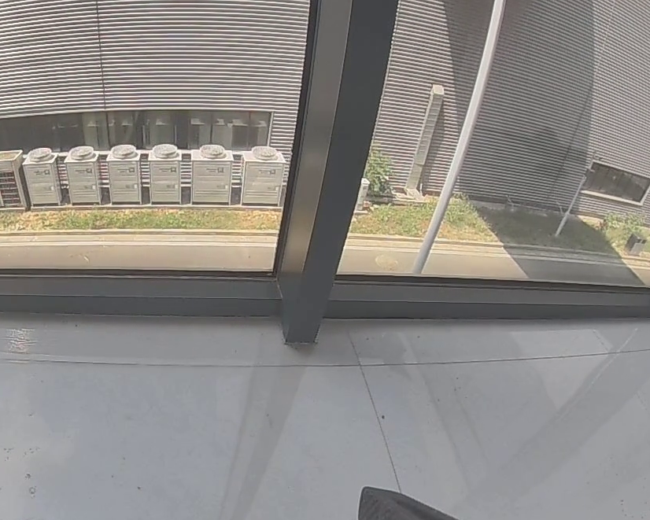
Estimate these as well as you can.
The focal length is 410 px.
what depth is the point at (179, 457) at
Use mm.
Somewhere near 397 millimeters.
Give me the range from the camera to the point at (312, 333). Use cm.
About 58.5 centimeters.
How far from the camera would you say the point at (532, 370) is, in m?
About 0.669 meters from the camera.
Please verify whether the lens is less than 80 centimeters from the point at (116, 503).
Yes
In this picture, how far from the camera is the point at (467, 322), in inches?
Estimated at 28.7 inches.
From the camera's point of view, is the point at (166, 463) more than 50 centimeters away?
No
